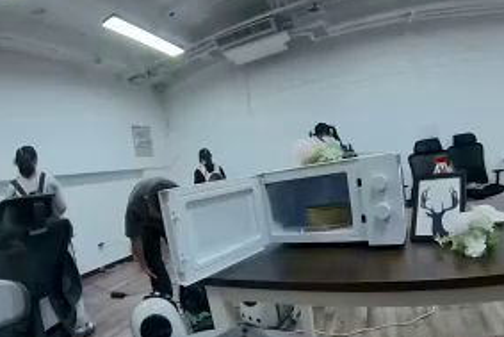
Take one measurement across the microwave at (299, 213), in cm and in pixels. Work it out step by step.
Actual size ≈ 62.0 cm
Edge pixels: (168, 238), (403, 195)
Size in pixels = sqrt((403 - 168)^2 + (238 - 195)^2) = 239 px
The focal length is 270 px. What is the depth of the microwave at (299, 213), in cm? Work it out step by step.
Distance = focal length * actual size / size in pixels = 270 * 62.0 / 239 = 70.0 cm
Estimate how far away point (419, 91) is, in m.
3.36
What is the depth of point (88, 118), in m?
3.75
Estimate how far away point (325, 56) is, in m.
3.83
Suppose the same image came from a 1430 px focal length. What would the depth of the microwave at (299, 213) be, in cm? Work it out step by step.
Distance = focal length * actual size / size in pixels = 1430 * 62.0 / 239 = 371.0 cm
